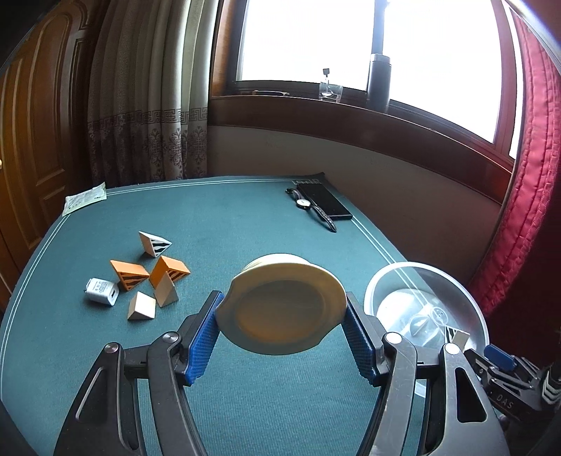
What is the distance between the camera and the surface at x=99, y=275? Use millimetres. A rough figure will do. Answer in a sentence.
=> It's 246 mm away.
please estimate depth for the surface at x=291, y=304
Use millimetres. A rough figure will do. Answer in a sentence.
=> The depth is 104 mm.
I need the depth offset of the surface at x=339, y=246 relative to the surface at x=331, y=293, please. Use millimetres. A rough figure will do. Answer in a sentence.
=> My estimate is 277 mm.
distance the surface at x=291, y=304 and the surface at x=339, y=246
Use millimetres. A rough figure will do. Tell me briefly.
=> Just about 291 mm.
Which has the larger depth value, the surface at x=95, y=207 or the surface at x=113, y=188? Tell me briefly.
=> Farther: the surface at x=113, y=188
How far is the surface at x=313, y=211 from me, looking through this camera? Use millimetres. A rough figure will do. Tell me briefly.
=> Looks like 465 mm.
Judging from the image, how far is the surface at x=99, y=275 from the surface at x=331, y=293? Use millimetres. A rough figure will do. Tell me briefly.
=> ~344 mm
